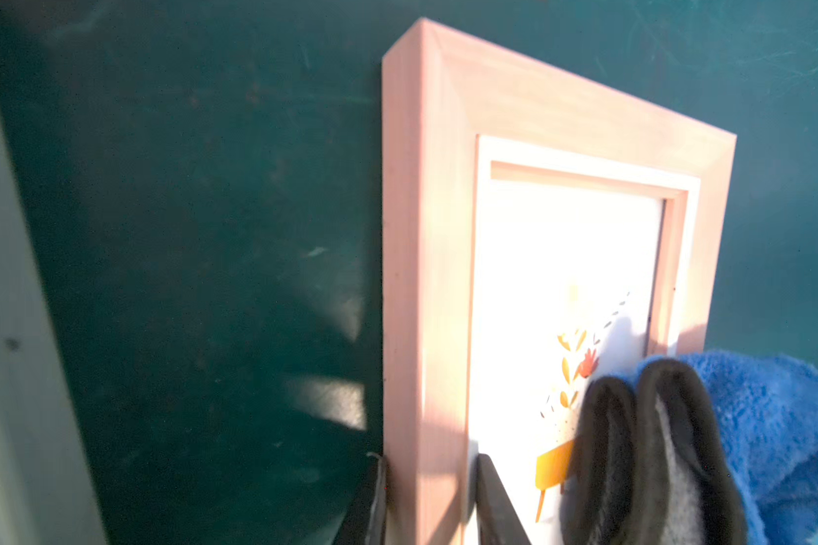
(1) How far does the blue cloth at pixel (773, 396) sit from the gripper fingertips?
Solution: Approximately 12.9 centimetres.
